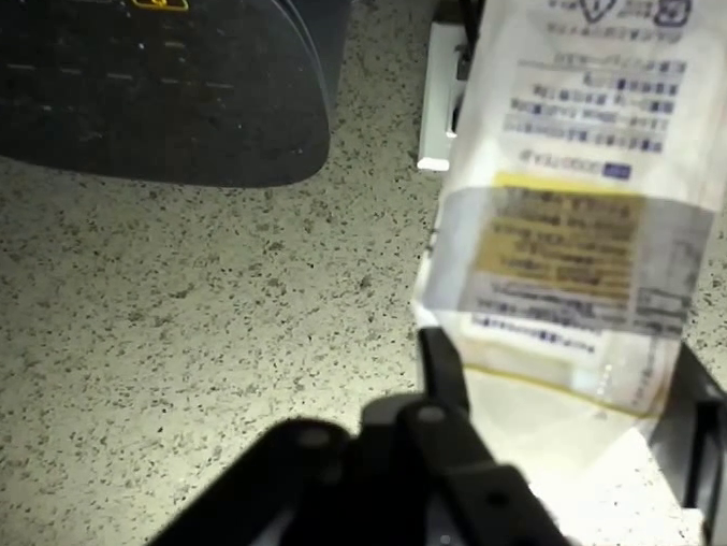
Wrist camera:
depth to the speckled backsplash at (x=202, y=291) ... 21.6 in
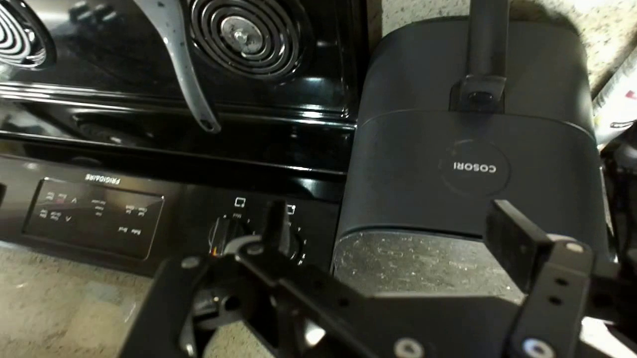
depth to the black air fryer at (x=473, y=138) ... 13.2 in
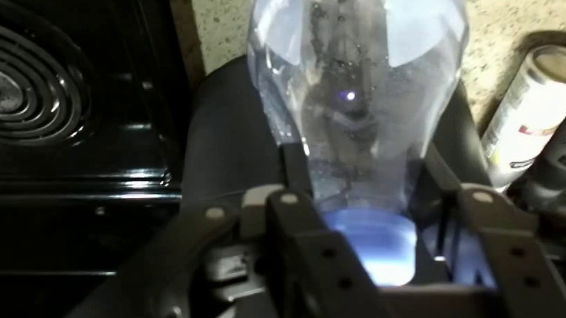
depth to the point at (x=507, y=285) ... 3.6 in
